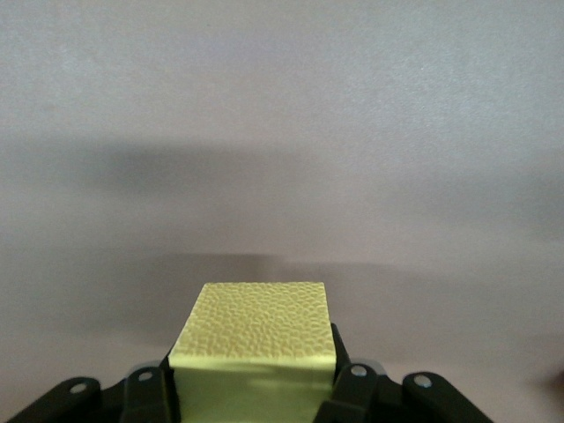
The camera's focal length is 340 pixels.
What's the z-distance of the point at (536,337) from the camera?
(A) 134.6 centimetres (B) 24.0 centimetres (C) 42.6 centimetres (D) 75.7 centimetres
B

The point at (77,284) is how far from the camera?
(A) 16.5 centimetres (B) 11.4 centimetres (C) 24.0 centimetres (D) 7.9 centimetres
C

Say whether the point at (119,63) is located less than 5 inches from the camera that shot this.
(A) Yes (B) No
B

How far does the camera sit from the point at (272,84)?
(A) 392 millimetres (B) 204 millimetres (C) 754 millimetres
B

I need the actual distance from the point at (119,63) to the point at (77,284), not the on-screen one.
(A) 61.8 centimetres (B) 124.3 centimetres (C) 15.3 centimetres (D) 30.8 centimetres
C

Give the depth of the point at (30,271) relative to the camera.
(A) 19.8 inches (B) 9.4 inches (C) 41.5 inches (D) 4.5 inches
B

